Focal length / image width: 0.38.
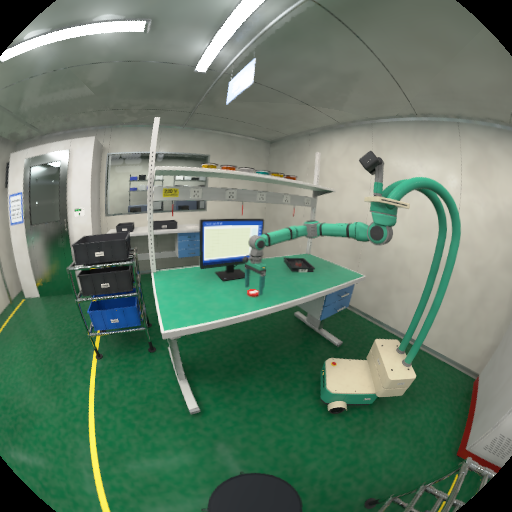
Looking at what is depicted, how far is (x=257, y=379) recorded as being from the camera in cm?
135.0

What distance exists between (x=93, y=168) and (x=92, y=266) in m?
1.86

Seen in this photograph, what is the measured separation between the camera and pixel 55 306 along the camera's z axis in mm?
1618

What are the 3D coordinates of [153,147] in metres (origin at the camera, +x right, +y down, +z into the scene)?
(-0.681, -0.721, 1.038)

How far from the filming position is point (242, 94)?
1.71 metres

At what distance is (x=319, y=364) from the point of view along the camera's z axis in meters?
1.51

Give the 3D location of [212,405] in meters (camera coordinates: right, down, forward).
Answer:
(-0.305, 1.048, 1.069)

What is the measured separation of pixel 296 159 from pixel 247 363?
315.2cm

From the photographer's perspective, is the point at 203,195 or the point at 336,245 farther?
the point at 336,245

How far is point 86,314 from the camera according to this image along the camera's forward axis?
170.4 centimetres

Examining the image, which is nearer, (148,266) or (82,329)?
(82,329)

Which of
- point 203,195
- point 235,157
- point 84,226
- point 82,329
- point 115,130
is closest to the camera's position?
point 203,195

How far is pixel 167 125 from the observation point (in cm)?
254.2

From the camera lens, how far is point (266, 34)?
28.44 inches

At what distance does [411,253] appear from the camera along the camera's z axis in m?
1.70

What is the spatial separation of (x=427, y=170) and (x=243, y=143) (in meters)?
3.14

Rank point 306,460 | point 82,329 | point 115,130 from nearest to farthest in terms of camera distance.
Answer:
point 306,460, point 82,329, point 115,130

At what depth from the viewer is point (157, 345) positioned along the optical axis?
156.6cm

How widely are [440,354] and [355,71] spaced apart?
2.97 m

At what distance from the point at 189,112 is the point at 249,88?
1.09 m

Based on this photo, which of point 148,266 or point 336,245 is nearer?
point 336,245

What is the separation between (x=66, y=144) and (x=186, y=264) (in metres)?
2.95

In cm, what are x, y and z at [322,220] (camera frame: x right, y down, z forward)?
(100.4, -53.6, 280.6)
